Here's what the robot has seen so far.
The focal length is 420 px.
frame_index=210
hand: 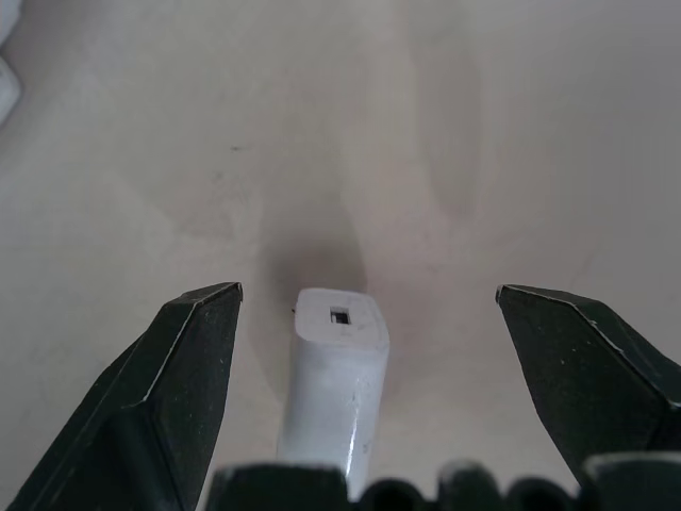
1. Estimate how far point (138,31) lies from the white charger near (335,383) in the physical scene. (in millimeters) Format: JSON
{"estimate_mm": 102}
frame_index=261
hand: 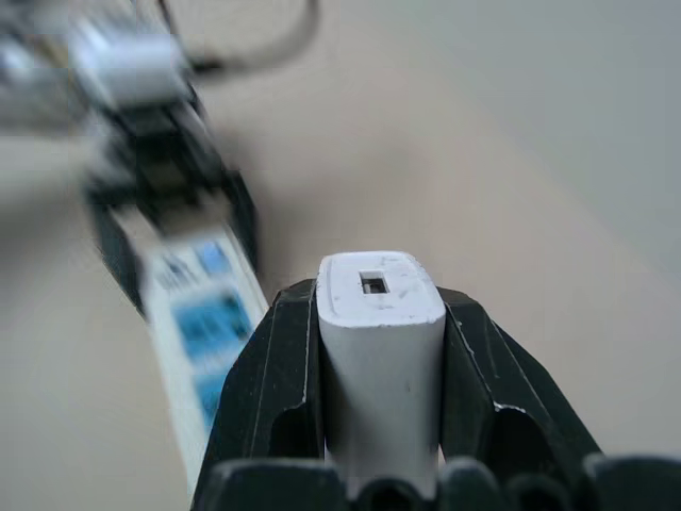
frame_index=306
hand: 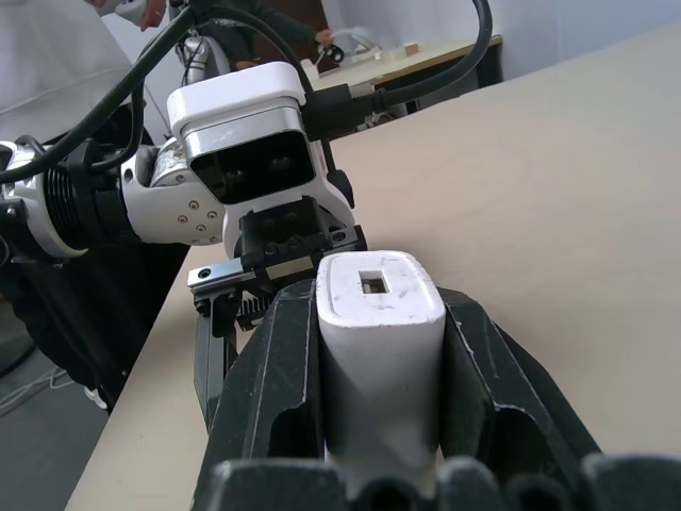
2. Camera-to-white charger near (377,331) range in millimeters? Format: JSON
{"estimate_mm": 67}
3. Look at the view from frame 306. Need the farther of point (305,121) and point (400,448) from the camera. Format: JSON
{"estimate": "point (305,121)"}
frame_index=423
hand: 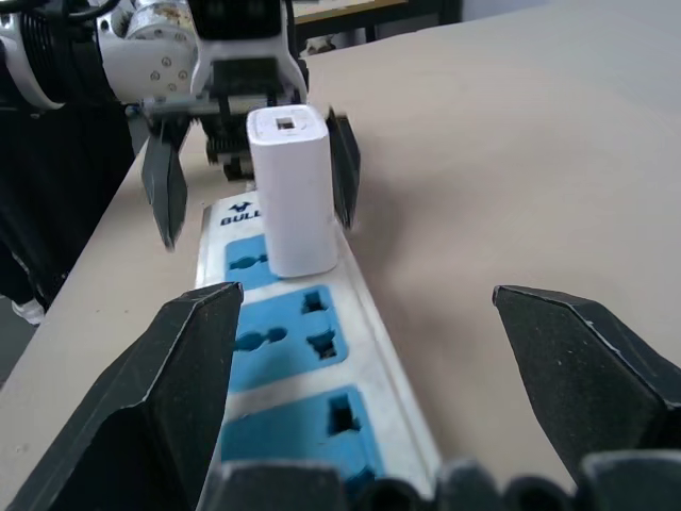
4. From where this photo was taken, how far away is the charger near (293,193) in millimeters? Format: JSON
{"estimate_mm": 133}
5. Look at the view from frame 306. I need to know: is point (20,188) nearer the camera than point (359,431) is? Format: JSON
{"estimate": false}
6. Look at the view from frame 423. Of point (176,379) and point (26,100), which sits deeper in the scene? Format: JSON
{"estimate": "point (26,100)"}
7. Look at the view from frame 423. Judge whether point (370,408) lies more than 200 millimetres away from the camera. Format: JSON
{"estimate": false}
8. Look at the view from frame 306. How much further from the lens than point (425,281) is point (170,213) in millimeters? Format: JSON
{"estimate_mm": 159}
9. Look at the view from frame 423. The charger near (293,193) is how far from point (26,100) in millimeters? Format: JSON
{"estimate_mm": 245}
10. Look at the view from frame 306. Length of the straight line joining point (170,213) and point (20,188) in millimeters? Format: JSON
{"estimate_mm": 79}
